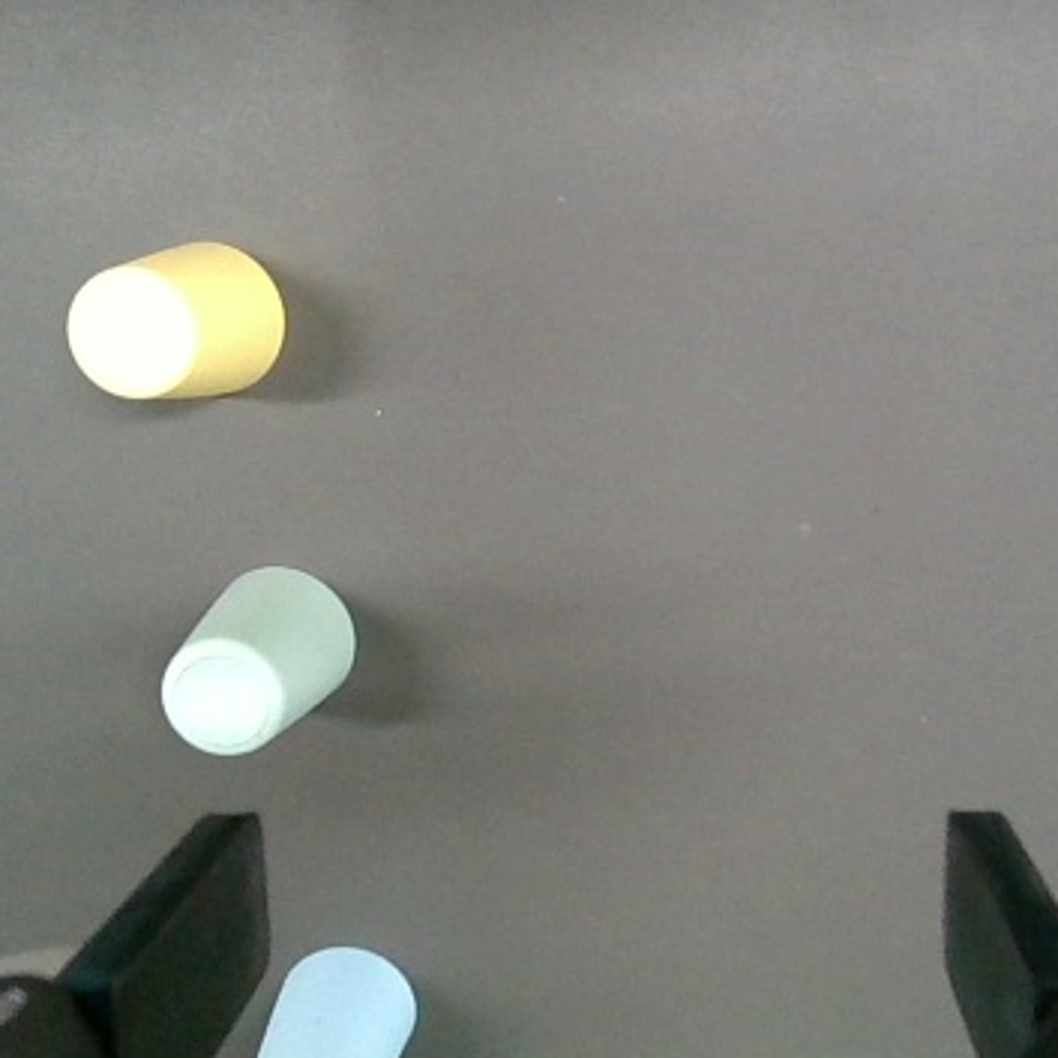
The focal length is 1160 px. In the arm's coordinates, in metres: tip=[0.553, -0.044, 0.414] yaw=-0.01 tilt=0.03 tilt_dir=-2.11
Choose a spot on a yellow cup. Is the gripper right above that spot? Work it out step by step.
Yellow cup: at (181, 322)
Where the gripper would land: (641, 443)
Error right in the image ≈ -0.194 m
Error up in the image ≈ 0.068 m
Image right, in the arm's axes = (cos(yaw), sin(yaw)) = (cos(-0.01), sin(-0.01)) = (1.000, -0.010)
Image up, in the arm's axes = (-sin(yaw), cos(yaw)) = (0.010, 1.000)
Move = error right · image right + error up · image up = -0.194 · (1.000, -0.010) + 0.068 · (0.010, 1.000) = (-0.193, 0.070) m
Target = tip + move = (0.553, -0.044) + (-0.193, 0.070) = (0.360, 0.026) m
Distance to move = √((-0.193)² + 0.070²) = 0.205 m
Lined up (within 0.02 m)? 0.205 ≥ 0.02, so no
